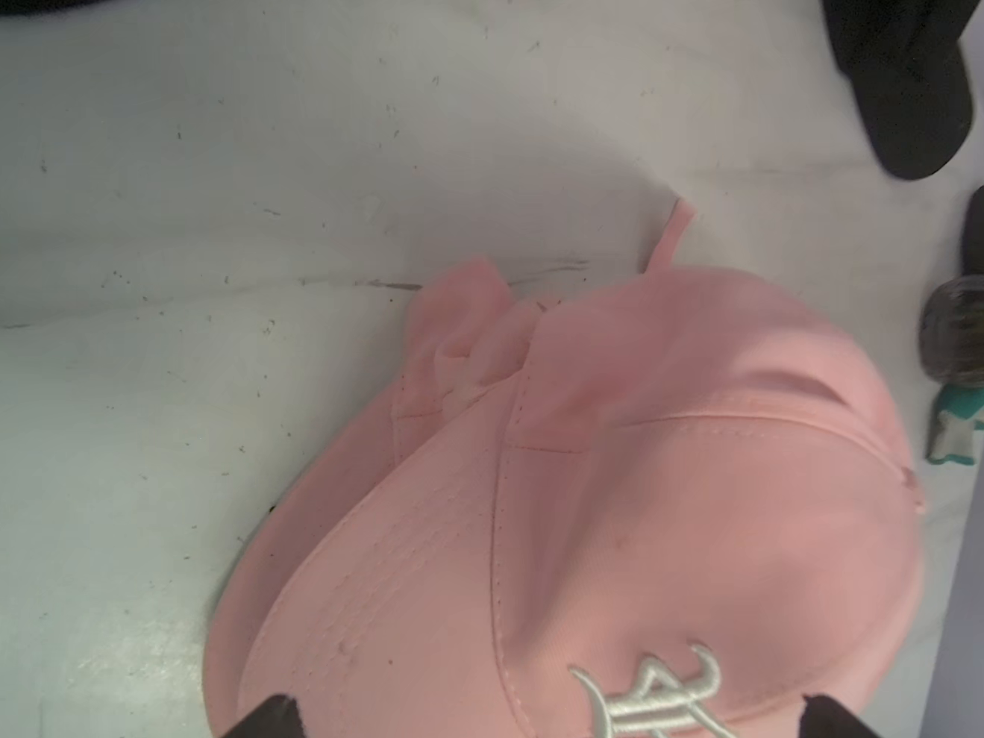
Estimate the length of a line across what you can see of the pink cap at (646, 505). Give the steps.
True size ≈ 26.4 cm
Opposite edges: (205, 689), (892, 404)
Size in the image = sqrt((892 - 205)^2 + (689 - 404)^2) = 744 px
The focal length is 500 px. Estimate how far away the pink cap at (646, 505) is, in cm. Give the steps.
Depth = focal length * true size / size in the image = 500 * 26.4 / 744 = 17.7 cm
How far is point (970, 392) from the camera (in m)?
0.54
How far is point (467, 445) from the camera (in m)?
0.17
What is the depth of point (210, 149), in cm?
17.6
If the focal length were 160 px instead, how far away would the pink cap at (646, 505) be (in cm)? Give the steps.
Depth = focal length * true size / size in the image = 160 * 26.4 / 744 = 5.7 cm
